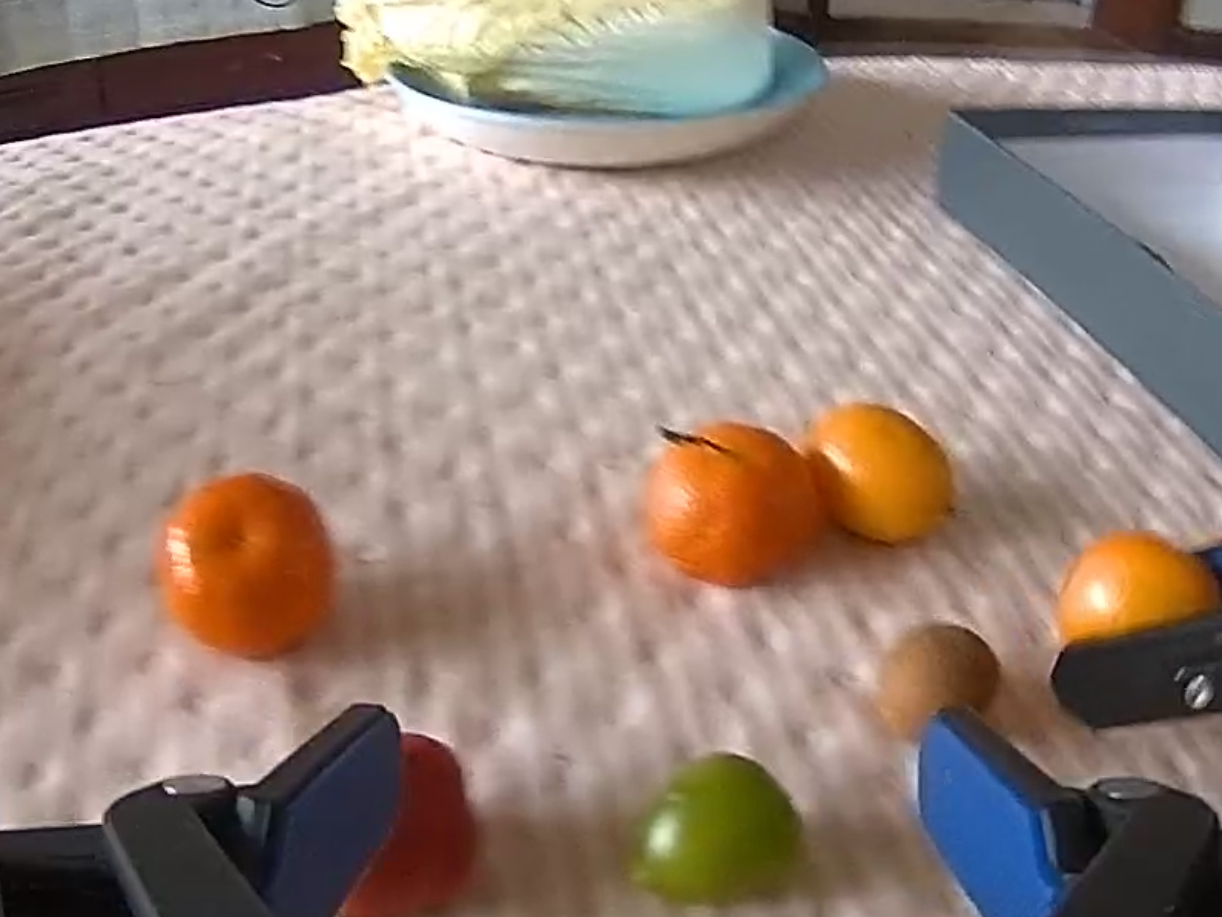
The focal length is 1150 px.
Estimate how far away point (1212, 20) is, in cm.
253.8
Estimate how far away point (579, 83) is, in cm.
48.9
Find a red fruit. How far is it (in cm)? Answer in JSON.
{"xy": [422, 867], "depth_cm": 18.1}
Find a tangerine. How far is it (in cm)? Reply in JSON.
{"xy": [244, 569], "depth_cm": 22.5}
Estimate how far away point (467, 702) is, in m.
0.234
